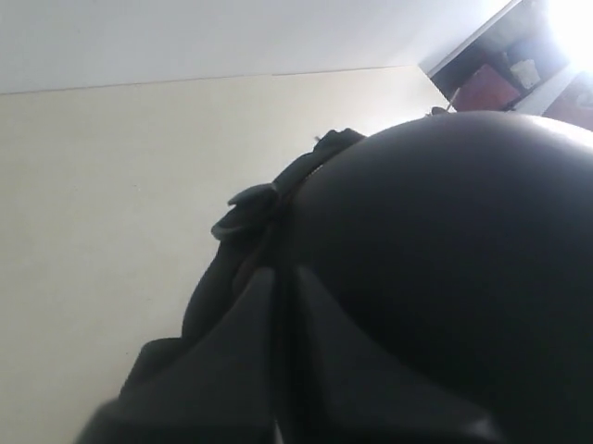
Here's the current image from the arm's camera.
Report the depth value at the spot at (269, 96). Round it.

The camera is 91cm from the spot at (269, 96).

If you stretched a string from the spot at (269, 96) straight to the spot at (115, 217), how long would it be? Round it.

Approximately 49cm.

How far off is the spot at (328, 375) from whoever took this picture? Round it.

Looks like 7cm.

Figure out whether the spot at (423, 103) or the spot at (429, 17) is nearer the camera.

I'd say the spot at (429, 17).

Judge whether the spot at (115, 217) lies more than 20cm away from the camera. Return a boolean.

true

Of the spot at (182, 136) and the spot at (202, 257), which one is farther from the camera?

The spot at (182, 136), it's more distant.

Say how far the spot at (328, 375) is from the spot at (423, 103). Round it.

Somewhere around 177cm.

